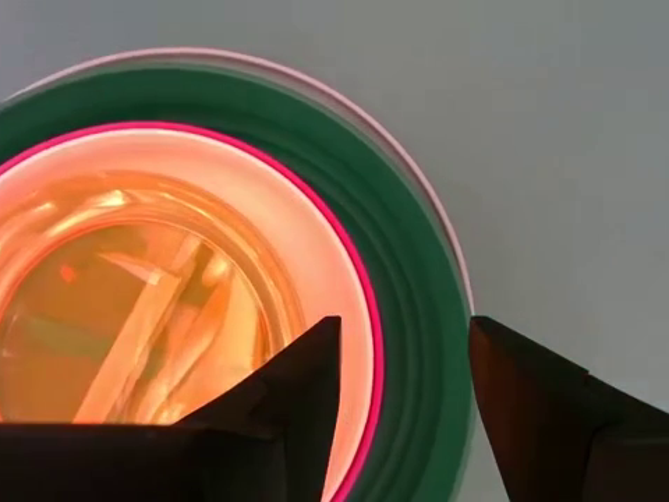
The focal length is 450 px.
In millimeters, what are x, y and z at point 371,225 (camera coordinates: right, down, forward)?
(16, -11, 189)

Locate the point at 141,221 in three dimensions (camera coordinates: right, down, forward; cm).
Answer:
(-7.9, -1.2, 18.9)

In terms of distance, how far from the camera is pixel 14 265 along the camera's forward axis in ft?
0.607

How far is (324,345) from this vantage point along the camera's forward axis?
86 mm

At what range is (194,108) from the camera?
18.9cm

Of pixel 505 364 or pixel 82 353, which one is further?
pixel 82 353

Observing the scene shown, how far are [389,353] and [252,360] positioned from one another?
0.187ft

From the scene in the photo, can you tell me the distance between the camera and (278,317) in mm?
189

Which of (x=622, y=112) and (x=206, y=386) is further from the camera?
(x=622, y=112)

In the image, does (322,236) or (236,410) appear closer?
(236,410)

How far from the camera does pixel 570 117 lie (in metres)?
0.215

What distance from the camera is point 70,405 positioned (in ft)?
0.618

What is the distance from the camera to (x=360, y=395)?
0.180 meters

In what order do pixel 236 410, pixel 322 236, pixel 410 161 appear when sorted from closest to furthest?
pixel 236 410
pixel 322 236
pixel 410 161

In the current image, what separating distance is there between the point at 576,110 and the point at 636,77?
0.036m

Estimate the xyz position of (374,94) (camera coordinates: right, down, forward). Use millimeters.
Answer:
(19, -75, 216)

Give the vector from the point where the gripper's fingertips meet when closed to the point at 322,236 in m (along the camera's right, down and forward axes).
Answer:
(-0.021, -0.026, 0.074)

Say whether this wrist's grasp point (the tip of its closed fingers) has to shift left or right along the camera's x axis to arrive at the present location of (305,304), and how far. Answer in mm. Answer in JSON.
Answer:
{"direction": "left", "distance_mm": 28}

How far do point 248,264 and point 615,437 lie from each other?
6.08 inches

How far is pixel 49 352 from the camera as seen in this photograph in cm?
18.9

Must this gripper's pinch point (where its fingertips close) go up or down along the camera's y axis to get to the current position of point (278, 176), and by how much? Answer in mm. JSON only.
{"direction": "up", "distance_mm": 50}

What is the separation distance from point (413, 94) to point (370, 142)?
5.5cm

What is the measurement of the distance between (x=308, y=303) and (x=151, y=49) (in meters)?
0.144

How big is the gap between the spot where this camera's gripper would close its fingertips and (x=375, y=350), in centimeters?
7.6

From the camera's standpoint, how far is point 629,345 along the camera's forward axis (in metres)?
0.209

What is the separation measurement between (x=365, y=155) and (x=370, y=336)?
0.239 ft

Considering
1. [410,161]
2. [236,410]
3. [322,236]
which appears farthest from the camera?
[410,161]
